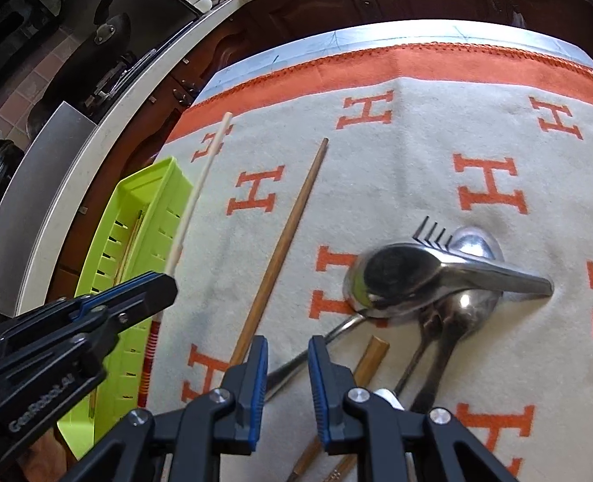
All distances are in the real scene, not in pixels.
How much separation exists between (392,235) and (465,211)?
48 millimetres

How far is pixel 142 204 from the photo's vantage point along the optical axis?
29.2cm

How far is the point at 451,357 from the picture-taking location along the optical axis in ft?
0.351

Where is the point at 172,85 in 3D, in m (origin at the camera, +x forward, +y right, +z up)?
(0.439, -0.240, 0.320)

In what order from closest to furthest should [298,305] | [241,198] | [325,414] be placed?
[325,414] → [298,305] → [241,198]

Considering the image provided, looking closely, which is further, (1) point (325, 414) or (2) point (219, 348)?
(2) point (219, 348)

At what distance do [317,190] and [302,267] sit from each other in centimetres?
5.7

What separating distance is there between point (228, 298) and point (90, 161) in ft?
1.088

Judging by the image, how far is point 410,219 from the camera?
0.149 metres

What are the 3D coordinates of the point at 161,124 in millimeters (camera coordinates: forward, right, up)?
(435, -249, 228)

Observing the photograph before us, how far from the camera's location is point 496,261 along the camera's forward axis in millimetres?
110

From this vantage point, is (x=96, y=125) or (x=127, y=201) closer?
(x=127, y=201)

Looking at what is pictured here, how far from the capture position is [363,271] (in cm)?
13.3

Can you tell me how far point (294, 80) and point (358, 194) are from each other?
0.639ft

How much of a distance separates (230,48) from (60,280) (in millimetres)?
652

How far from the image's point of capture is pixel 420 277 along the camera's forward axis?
0.110 metres

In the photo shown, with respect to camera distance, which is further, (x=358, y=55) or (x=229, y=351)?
(x=358, y=55)

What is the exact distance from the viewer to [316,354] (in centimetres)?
10.3

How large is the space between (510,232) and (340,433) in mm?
137

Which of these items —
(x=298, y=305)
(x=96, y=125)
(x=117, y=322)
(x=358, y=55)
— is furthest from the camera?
(x=96, y=125)

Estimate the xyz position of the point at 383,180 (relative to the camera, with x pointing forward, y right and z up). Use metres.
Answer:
(0.168, 0.056, 0.041)

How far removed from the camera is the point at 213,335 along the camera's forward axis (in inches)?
6.73

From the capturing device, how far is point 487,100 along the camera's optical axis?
0.523ft
